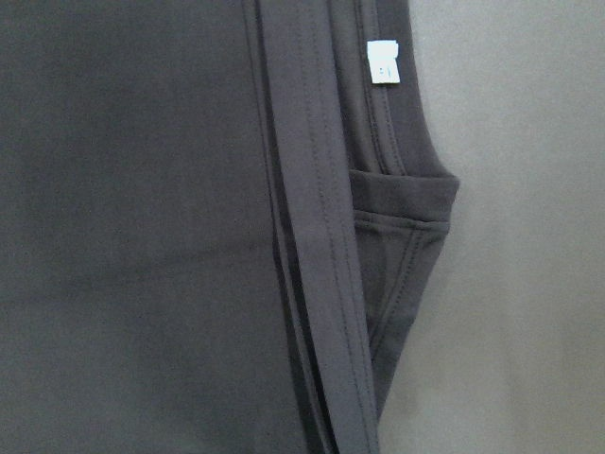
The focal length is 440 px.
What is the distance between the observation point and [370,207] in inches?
7.30

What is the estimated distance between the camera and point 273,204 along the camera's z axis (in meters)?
0.19

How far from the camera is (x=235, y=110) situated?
18.8cm

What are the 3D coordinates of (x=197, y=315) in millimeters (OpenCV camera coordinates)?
(-45, 38, 185)

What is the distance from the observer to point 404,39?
0.620 feet

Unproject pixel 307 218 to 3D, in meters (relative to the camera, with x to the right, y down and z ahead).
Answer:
(0.002, -0.003, 0.182)

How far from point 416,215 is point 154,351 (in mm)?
125

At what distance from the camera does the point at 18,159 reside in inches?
7.40

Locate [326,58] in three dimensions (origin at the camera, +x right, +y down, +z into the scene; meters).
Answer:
(0.010, -0.071, 0.185)

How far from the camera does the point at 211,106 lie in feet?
0.62

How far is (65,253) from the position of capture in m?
0.19

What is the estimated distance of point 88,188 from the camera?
18.7 centimetres

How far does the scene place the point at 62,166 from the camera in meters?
0.19

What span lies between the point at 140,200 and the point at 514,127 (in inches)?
6.48

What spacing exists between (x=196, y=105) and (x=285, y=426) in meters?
0.14

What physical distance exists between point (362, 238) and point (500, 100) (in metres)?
0.09

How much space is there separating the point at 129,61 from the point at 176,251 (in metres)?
0.09

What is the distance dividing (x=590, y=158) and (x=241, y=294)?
0.16 m
